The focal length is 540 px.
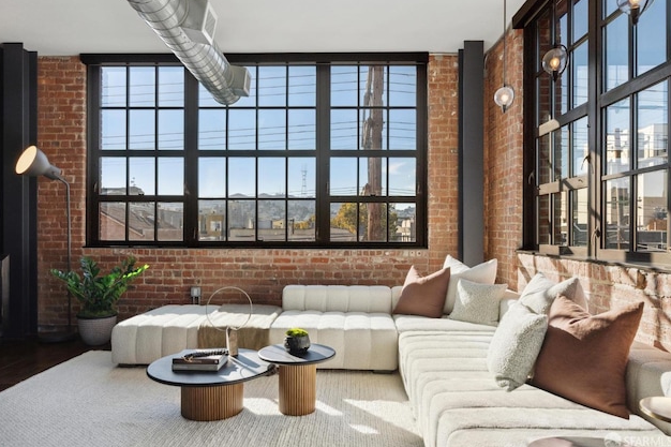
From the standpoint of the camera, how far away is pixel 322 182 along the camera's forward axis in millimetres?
6651

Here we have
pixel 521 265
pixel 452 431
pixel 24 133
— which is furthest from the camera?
pixel 24 133

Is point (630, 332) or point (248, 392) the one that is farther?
point (248, 392)

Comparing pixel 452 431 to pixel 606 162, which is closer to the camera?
pixel 452 431

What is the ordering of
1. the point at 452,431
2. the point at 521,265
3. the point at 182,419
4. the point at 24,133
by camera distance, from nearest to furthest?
1. the point at 452,431
2. the point at 182,419
3. the point at 521,265
4. the point at 24,133

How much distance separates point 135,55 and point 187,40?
8.03ft

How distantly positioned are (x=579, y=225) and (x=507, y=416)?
7.87ft

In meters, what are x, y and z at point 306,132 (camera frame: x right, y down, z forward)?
(-0.36, -1.12, 6.72)

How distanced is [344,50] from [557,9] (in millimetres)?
2524

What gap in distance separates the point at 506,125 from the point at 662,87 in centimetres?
254

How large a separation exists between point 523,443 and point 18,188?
6351 mm

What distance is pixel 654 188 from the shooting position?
335 cm

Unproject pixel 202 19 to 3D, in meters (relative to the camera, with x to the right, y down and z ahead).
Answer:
(-1.05, -1.60, 4.26)

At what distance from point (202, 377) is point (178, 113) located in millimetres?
4153

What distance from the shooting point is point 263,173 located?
6.70m

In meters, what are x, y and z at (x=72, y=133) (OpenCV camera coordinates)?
(-3.25, -1.11, 6.72)

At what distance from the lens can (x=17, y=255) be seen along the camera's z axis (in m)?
6.47

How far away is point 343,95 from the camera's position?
263 inches

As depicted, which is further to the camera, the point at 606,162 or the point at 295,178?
the point at 295,178

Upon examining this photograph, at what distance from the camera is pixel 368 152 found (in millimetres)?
6645

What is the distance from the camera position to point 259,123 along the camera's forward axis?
673cm

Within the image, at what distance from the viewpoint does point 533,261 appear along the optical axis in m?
5.06

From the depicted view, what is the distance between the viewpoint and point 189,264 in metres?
6.63
